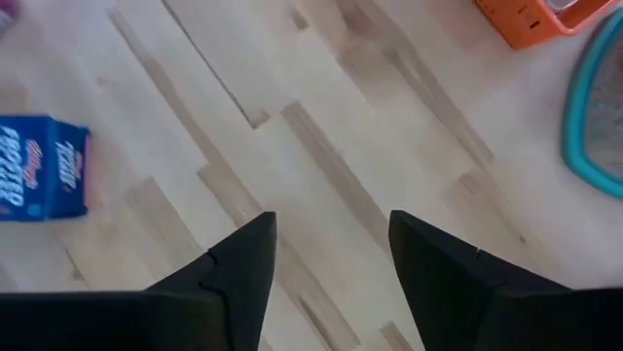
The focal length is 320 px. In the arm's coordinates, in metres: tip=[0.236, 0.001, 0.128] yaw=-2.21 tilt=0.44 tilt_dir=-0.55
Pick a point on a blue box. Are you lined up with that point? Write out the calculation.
Blue box: at (39, 180)
Where the gripper would land: (331, 212)
Offset right in the picture ≈ -0.198 m
Offset up in the picture ≈ 0.022 m
Picture right, in the arm's axes = (cos(yaw), sin(yaw)) = (cos(-2.21), sin(-2.21)) = (-0.597, -0.803)
Picture up, in the arm's axes = (-sin(yaw), cos(yaw)) = (0.803, -0.597)
Move = offset right × picture right + offset up × picture up = -0.198 × (-0.597, -0.803) + 0.022 × (0.803, -0.597) = (0.136, 0.146) m
New position = tip + move = (0.236, 0.001) + (0.136, 0.146) = (0.372, 0.147) m
Length of the move = √(0.136² + 0.146²) = 0.200 m
Lined up (within 0.02 m)? 0.200 ≥ 0.02, so no
